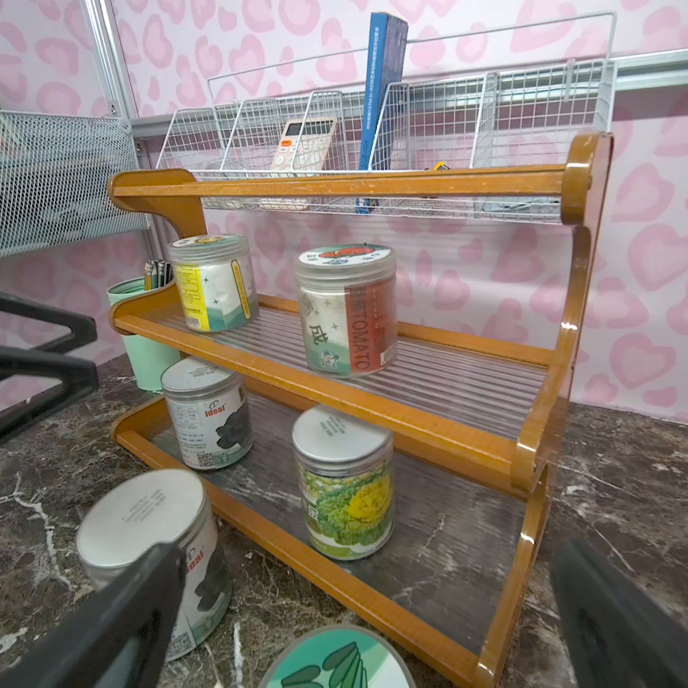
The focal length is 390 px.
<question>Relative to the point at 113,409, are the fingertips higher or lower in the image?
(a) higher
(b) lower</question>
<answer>b</answer>
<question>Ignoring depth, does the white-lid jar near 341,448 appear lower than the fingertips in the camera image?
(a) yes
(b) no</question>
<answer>b</answer>
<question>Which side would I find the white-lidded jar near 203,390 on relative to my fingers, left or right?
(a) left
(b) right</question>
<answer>a</answer>
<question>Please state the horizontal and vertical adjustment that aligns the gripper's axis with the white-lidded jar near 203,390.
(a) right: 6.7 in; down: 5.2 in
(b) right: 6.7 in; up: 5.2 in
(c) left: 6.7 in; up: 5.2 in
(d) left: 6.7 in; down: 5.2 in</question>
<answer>d</answer>
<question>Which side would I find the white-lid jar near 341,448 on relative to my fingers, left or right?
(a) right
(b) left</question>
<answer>b</answer>
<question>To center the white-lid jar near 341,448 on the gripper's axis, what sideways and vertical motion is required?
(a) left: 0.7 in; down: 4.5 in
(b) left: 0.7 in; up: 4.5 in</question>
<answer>a</answer>
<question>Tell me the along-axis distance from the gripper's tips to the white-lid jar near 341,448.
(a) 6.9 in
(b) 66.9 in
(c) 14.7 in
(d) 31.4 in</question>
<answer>a</answer>
